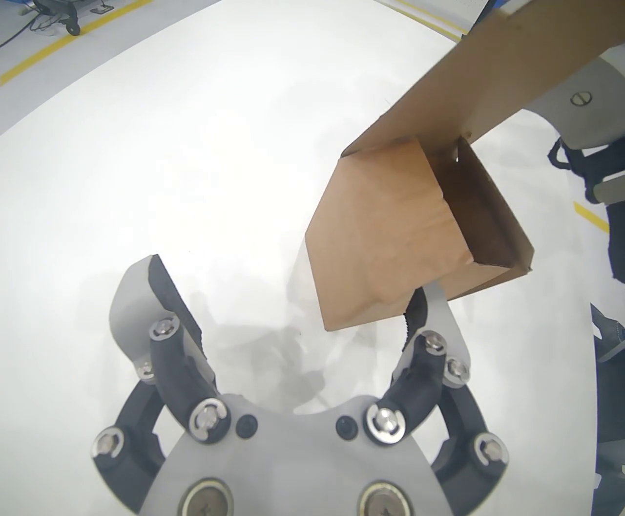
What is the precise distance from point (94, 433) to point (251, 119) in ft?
0.88

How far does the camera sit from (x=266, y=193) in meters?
0.20

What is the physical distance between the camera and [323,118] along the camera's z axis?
0.829 ft

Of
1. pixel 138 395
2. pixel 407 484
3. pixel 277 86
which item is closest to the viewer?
pixel 407 484

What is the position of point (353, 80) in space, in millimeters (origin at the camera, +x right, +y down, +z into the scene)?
(71, -236, 294)

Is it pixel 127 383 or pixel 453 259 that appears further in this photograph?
pixel 127 383

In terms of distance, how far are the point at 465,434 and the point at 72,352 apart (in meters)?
0.19

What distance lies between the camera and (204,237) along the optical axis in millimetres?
172

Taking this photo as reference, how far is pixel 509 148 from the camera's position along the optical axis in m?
0.31

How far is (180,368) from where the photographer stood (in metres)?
0.07

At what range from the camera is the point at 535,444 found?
160mm

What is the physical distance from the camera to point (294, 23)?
0.33 meters

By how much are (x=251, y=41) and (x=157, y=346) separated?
381 mm

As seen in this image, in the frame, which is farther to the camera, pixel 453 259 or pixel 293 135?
pixel 293 135

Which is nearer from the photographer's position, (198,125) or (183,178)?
(183,178)

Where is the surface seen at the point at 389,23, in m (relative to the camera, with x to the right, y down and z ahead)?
(0.167, -0.440, 0.398)

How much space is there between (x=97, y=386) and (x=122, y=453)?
0.10 metres

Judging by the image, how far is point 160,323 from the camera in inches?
2.96

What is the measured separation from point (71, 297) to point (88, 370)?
0.155 feet

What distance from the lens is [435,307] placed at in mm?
91

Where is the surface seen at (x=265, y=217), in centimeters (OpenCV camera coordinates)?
(-2.7, -3.7, 18.9)

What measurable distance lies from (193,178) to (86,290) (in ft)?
0.36

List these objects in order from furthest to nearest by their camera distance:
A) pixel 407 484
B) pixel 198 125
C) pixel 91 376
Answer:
pixel 198 125 > pixel 91 376 > pixel 407 484
